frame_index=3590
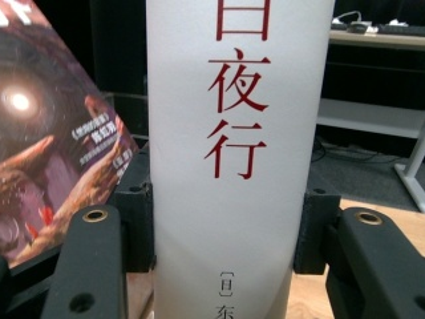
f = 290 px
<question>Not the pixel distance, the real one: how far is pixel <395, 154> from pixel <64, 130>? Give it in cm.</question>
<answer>209.3 cm</answer>
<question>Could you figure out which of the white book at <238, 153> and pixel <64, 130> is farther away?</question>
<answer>Pixel <64, 130></answer>
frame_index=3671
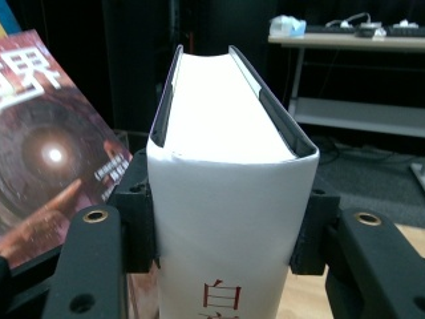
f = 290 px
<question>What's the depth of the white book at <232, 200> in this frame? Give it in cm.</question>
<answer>6.9 cm</answer>
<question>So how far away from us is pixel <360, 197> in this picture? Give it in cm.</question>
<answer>153.1 cm</answer>
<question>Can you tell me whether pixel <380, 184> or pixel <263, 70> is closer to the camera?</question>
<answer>Pixel <263, 70></answer>
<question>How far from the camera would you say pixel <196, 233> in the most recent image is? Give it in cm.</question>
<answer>7.4 cm</answer>
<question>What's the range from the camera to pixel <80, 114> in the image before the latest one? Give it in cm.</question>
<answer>20.0 cm</answer>
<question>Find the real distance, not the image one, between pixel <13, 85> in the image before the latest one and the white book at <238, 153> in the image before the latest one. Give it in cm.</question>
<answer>16.7 cm</answer>
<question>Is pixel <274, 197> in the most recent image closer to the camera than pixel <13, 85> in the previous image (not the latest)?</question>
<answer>Yes</answer>
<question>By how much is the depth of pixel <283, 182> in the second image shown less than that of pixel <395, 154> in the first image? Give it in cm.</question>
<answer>180.8 cm</answer>
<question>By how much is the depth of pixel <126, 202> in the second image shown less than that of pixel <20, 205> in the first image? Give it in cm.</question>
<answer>7.4 cm</answer>
